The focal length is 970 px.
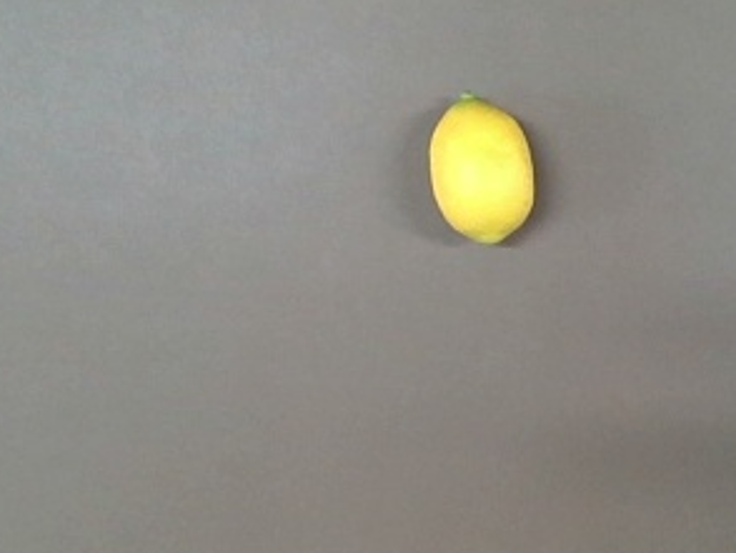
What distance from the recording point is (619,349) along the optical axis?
24.97 inches

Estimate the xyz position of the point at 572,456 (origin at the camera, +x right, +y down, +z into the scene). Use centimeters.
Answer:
(13.8, 12.2, 64.3)

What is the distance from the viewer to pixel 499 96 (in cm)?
63.0

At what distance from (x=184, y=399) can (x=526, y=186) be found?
27.2cm

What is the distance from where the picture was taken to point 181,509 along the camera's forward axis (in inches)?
26.53

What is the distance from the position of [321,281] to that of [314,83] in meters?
0.129

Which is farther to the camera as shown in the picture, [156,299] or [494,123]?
[156,299]

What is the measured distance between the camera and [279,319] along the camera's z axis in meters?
0.656

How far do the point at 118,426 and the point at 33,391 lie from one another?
6.2 centimetres

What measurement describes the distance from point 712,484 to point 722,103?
253mm

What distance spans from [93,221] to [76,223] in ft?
0.039

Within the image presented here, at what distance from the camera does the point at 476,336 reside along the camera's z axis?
644 millimetres

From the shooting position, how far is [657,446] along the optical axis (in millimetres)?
637

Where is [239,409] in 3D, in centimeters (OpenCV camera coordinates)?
(-8.6, 9.0, 66.4)

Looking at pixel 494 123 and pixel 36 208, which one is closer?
pixel 494 123

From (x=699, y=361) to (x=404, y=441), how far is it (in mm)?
205

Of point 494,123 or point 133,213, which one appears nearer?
point 494,123

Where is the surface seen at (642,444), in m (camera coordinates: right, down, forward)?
(0.185, 0.113, 0.637)

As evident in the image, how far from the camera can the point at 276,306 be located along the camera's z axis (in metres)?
0.656

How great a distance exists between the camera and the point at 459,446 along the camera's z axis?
65.1cm

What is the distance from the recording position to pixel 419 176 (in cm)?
63.9
